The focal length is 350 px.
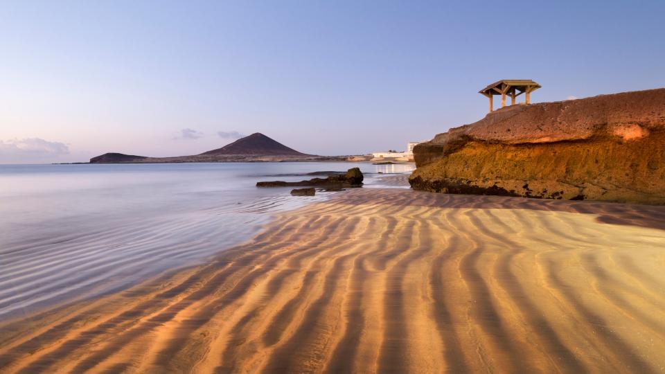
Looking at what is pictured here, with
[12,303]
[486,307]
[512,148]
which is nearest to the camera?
[486,307]

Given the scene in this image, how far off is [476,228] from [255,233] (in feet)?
9.91

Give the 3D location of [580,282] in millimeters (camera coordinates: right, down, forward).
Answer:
(1748, 672, 2445)

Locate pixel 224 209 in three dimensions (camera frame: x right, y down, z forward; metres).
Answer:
(-2.76, 0.57, 8.82)

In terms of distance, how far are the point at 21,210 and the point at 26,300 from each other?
405 inches

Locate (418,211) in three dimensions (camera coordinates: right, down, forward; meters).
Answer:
(1.51, 0.43, 6.05)

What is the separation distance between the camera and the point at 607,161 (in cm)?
635

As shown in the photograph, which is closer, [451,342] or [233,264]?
[451,342]

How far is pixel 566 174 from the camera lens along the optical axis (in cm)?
674

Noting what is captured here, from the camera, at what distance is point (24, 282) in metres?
3.14

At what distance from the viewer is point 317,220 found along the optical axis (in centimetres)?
564

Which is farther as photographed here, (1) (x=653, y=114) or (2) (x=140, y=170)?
(2) (x=140, y=170)

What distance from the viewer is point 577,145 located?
22.2ft

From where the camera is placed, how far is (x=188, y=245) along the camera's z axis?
173 inches

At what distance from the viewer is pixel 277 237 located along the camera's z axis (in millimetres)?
4512

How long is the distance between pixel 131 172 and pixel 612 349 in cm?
5754

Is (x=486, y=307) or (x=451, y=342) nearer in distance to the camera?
(x=451, y=342)

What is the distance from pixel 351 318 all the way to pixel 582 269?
194 centimetres

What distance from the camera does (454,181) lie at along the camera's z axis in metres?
8.30

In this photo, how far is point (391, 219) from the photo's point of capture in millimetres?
5418

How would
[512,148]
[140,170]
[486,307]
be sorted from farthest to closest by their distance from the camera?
1. [140,170]
2. [512,148]
3. [486,307]

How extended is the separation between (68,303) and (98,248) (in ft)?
7.89

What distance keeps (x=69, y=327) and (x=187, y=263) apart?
139cm
